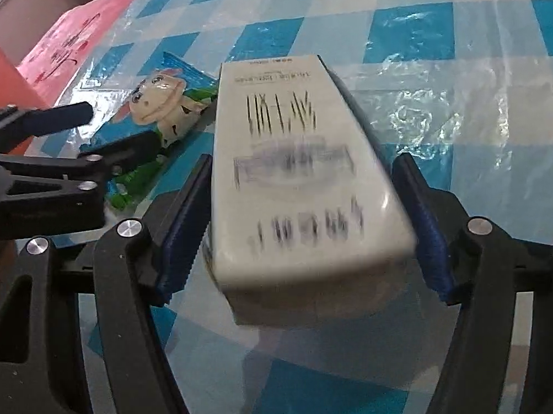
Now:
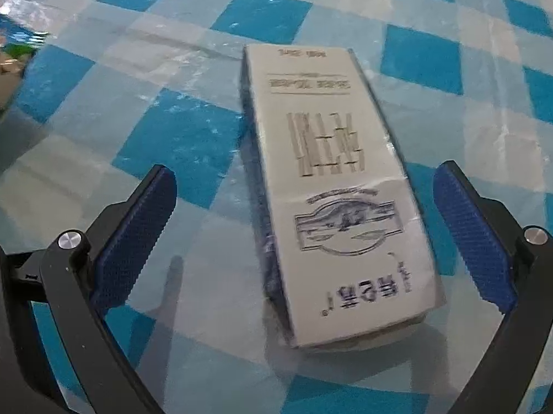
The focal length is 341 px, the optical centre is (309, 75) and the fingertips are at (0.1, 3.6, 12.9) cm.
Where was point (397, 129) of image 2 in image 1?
[379, 114]
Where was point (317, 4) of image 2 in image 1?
[308, 16]
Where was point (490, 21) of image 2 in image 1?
out of view
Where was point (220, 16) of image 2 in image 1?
[229, 56]
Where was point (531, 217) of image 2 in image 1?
[545, 176]
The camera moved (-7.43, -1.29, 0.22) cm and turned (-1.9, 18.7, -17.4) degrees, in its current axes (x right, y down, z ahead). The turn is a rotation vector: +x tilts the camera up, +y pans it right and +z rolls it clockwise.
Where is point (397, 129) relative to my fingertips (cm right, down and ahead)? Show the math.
Same point in image 1: (379, 114)
Lens distortion: small
Without the rotation = (379, 114) rotated by (1.9, -18.7, 17.4) degrees = (255, 105)
Parallax in x = 255 - 397 = -142 px
Pixels from centre = 255 - 309 = -54 px
Depth = (focal length * move right - pixels from centre * move ahead) / parallax = (341 * (-7.43) - (-54) * 0.22) / (-142) = (-2533.63 - (-11.88)) / (-142) = -2521.75 / (-142) = 17.8 cm
Right of the camera ~ 4.7 cm
Down from the camera ~ 2.9 cm
From the fingertips = (right, down, depth) - fingertips = (4.7, 2.9, 17.8) - (0.1, 3.6, 12.9) = (4.6, -0.7, 4.9) cm
Between the fingers? no
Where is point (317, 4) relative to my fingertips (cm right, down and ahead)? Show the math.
Same point in image 1: (308, 16)
Lens distortion: small
Without the rotation = (308, 16) rotated by (1.9, -18.7, 17.4) degrees = (215, -14)
Parallax in x = 215 - 317 = -102 px
Pixels from centre = 215 - 309 = -94 px
Depth = (focal length * move right - pixels from centre * move ahead) / parallax = (341 * (-7.43) - (-94) * 0.22) / (-102) = (-2533.63 - (-20.68)) / (-102) = -2512.95 / (-102) = 24.6 cm
Right of the camera = (x - centre x) * depth / focal length = (317 - 309) * 24.6 / 341 = 0.6 cm
Down from the camera = (y - centre y) * depth / focal length = (4 - 75) * 24.6 / 341 = -5.1 cm
From the fingertips = (right, down, depth) - fingertips = (0.6, -5.1, 24.6) - (0.1, 3.6, 12.9) = (0.5, -8.7, 11.7) cm
Between the fingers? no
